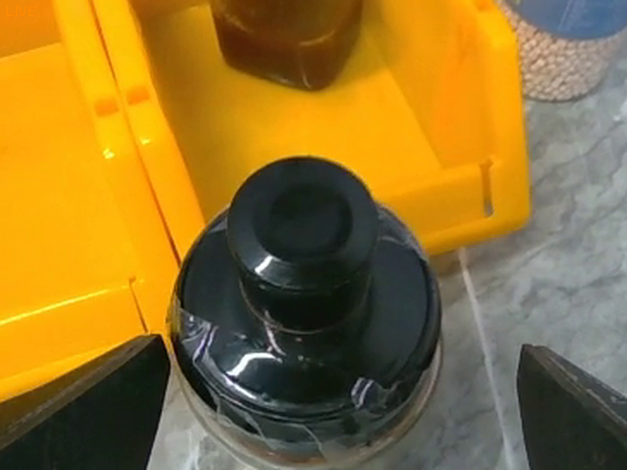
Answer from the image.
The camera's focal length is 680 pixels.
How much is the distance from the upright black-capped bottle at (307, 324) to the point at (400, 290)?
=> 2.5 centimetres.
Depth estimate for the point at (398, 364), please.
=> 12.8 centimetres.
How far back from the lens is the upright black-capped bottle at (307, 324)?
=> 11.6 centimetres.
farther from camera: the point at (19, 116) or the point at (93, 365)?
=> The point at (19, 116).
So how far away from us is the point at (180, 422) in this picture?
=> 23.6 centimetres.
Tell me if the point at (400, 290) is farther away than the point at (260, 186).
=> Yep.
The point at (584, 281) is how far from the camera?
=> 25.5 centimetres.
